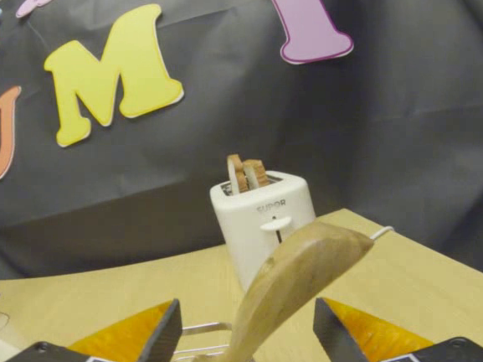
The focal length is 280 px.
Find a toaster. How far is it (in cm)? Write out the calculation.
Location: (261, 213)
Edge pixels: (224, 238), (312, 206)
Size in the image = √((312 − 224)² + (238 − 206)²) = 94 px
Real size ≈ 12.4 cm
Depth = focal length × real size / size in the image = 280 × 12.4 / 94 = 36.9 cm
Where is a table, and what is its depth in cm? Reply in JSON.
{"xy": [462, 312], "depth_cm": 19.5}
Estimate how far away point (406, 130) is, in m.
0.49
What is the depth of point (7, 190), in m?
0.59
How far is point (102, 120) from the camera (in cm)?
53.6
